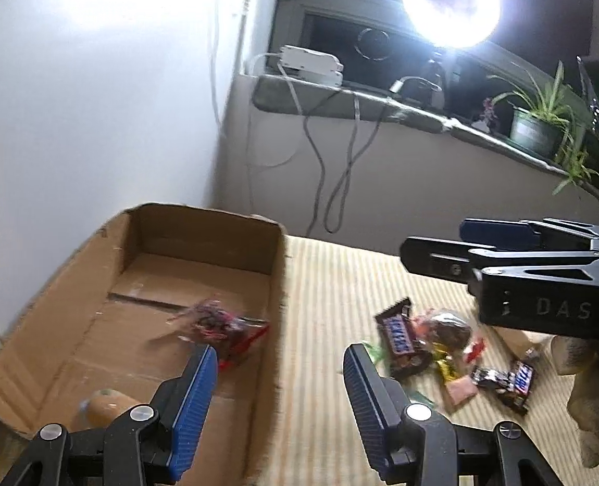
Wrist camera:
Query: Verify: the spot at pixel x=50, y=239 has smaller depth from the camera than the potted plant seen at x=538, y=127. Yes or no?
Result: Yes.
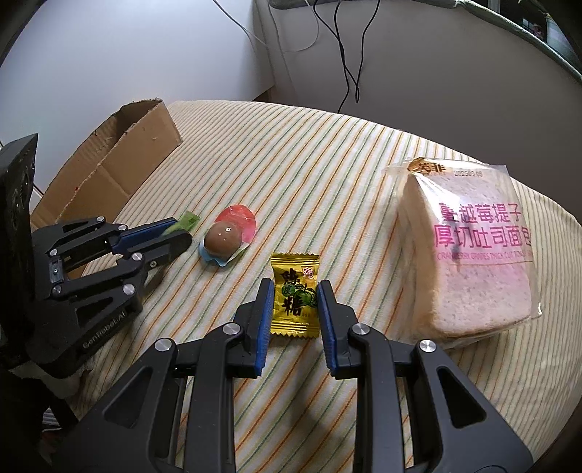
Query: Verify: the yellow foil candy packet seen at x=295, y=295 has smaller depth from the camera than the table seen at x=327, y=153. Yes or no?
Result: Yes.
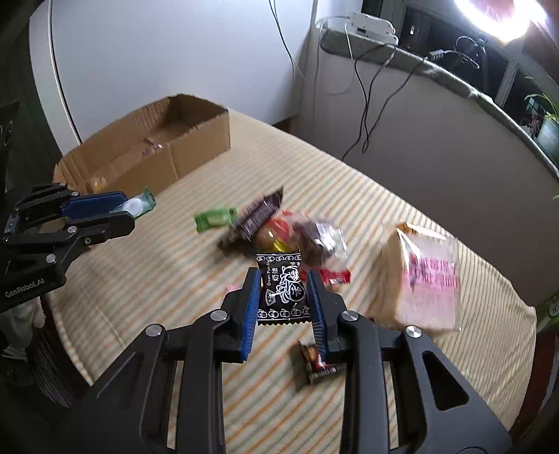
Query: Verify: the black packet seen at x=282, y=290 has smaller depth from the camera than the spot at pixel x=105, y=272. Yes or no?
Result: Yes.
